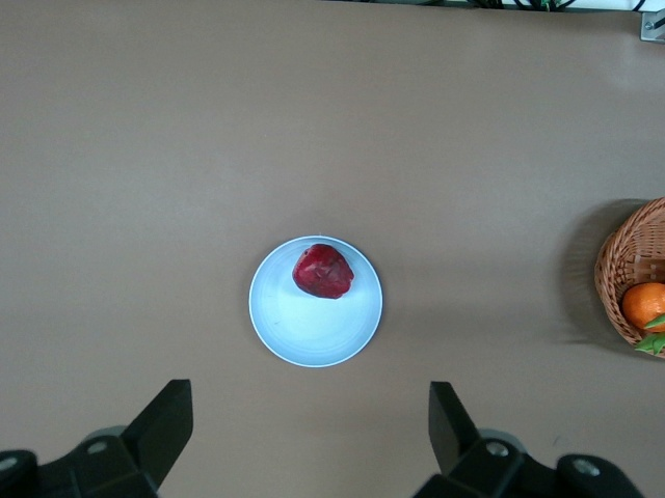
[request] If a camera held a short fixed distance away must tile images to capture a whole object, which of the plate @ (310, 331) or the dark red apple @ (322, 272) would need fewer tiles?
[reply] the dark red apple
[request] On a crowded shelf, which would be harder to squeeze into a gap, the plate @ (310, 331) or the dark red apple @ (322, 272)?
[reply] the plate
